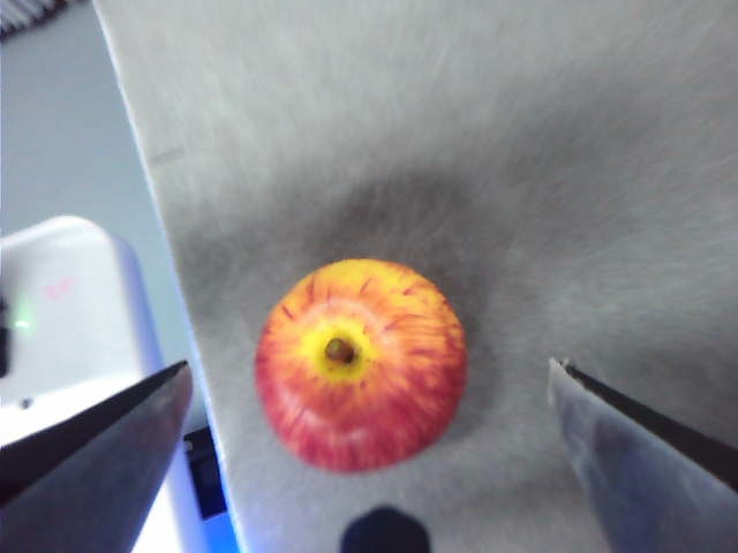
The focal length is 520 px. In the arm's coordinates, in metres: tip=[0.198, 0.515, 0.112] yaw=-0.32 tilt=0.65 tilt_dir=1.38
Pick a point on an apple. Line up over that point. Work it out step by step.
Apple: at (361, 364)
Going straight down, the gripper lands at: (383, 380)
Offset right in the picture ≈ -0.007 m
Offset up in the picture ≈ 0.004 m
Picture right, in the arm's axes = (cos(yaw), sin(yaw)) = (cos(-0.32), sin(-0.32)) = (0.949, -0.315)
Picture up, in the arm's axes = (-sin(yaw), cos(yaw)) = (0.315, 0.949)
Move = offset right · picture right + offset up · picture up = -0.007 · (0.949, -0.315) + 0.004 · (0.315, 0.949) = (-0.005, 0.006) m
Goal = tip + move = (0.198, 0.515) + (-0.005, 0.006) = (0.193, 0.521) m
Length of the move = √((-0.005)² + 0.006²) = 0.008 m
Already lined up (within 0.02 m)? 0.008 < 0.02, so yes
